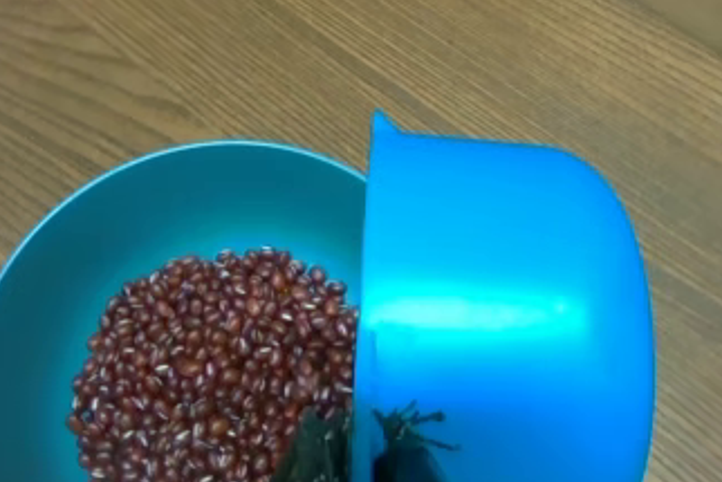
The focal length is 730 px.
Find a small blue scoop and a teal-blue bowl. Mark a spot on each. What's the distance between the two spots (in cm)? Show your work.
Small blue scoop: at (505, 323), depth ≈ 10.5 cm
Teal-blue bowl: at (216, 196), depth ≈ 29.7 cm
Offset across the image ≈ 8.6 cm
Depth offset = 29.7 − 10.5 = 19.2 cm
Straight-line distance = √(offset across the image² + depth offset²) = √(8.6² + 19.2²) = 21.0 cm
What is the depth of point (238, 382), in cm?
27.8
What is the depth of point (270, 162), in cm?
28.4
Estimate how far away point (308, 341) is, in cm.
29.1
